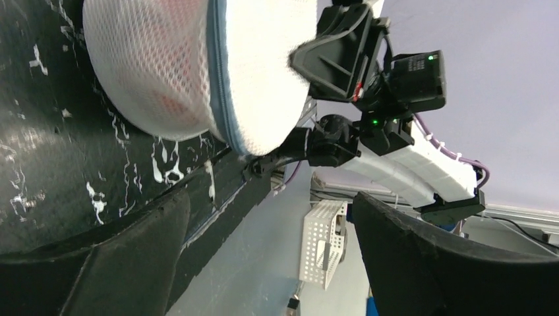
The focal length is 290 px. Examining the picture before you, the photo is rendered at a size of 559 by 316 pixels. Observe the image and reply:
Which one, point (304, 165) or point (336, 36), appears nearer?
point (336, 36)

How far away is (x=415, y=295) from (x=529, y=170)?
80.7cm

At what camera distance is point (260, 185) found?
1.669ft

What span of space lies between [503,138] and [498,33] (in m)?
0.23

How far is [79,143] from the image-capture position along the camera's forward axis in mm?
202

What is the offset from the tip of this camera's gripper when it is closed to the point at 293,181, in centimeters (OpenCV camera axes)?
(4.9, 3.2, 54.4)

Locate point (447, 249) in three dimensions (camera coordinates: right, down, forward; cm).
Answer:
(4.4, 2.3, 7.2)

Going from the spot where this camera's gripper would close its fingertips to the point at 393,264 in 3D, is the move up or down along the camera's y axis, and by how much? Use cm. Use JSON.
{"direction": "down", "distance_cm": 1.8}

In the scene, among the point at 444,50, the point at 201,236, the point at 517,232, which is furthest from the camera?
the point at 517,232

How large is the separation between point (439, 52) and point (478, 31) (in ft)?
1.28

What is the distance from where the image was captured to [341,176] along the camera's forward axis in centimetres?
85.6

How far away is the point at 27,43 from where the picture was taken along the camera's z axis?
168 mm

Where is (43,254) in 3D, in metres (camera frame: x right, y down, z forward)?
(-0.054, 0.022, 0.066)

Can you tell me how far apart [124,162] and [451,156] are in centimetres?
48.4

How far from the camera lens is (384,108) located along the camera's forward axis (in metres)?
0.39

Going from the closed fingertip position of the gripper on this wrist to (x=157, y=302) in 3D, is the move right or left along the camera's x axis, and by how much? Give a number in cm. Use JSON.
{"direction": "left", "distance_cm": 4.2}

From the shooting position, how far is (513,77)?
1.968 ft

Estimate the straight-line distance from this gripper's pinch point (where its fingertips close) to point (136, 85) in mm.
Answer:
109

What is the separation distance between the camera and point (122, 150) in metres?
0.24

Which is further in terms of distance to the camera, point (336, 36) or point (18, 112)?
point (336, 36)

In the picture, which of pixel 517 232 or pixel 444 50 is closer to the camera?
pixel 444 50

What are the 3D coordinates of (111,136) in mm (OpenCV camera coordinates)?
(-130, -19, 224)

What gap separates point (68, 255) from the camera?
6.5 cm

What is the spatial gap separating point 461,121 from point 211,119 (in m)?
0.70

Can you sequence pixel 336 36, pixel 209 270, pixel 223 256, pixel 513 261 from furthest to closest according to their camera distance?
pixel 223 256, pixel 209 270, pixel 336 36, pixel 513 261

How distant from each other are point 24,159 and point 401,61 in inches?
14.51

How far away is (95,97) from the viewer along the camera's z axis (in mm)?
210
